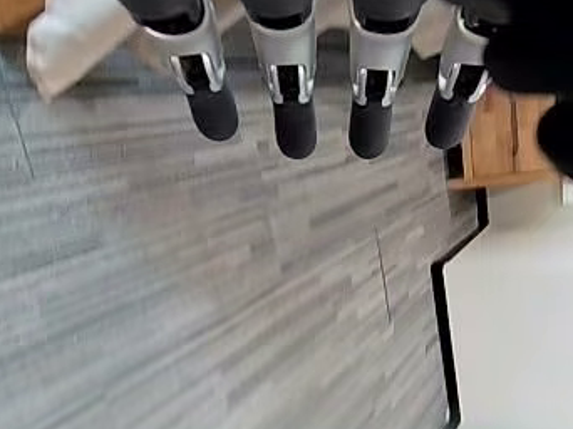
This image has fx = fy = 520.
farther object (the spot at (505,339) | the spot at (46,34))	the spot at (505,339)
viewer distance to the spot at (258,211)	980 mm
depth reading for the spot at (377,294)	1369 mm
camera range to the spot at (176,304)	819 mm
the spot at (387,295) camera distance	1416 mm
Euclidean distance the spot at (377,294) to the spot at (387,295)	61 mm
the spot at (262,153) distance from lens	994 mm
